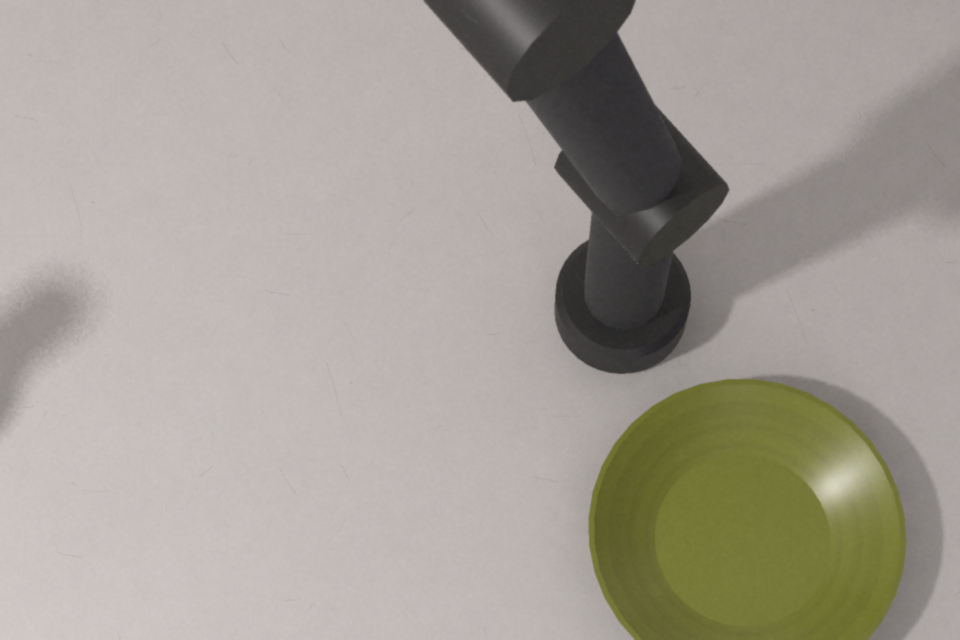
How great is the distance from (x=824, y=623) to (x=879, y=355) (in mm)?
155

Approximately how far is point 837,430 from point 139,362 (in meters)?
0.381

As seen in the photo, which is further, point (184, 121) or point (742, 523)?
point (184, 121)

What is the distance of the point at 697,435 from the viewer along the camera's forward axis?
113.7cm

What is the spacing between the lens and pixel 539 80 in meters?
0.694

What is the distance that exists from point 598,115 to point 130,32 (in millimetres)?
506

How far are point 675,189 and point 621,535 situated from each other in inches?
9.33

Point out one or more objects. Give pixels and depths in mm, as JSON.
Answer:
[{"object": "plate", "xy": [746, 519], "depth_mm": 1129}]

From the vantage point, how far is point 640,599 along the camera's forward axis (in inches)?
43.52

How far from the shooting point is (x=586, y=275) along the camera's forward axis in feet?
3.642

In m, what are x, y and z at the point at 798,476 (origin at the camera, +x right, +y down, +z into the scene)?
(0.171, 0.084, 1.136)

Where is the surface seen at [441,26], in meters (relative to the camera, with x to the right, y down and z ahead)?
(-0.022, -0.170, 1.228)

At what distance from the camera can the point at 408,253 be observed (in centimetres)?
118.4

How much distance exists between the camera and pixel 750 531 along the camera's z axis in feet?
3.698

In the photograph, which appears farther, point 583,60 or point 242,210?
point 242,210

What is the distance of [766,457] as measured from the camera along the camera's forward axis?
3.739ft

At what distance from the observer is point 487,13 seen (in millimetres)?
669

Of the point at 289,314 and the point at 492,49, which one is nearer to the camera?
the point at 492,49
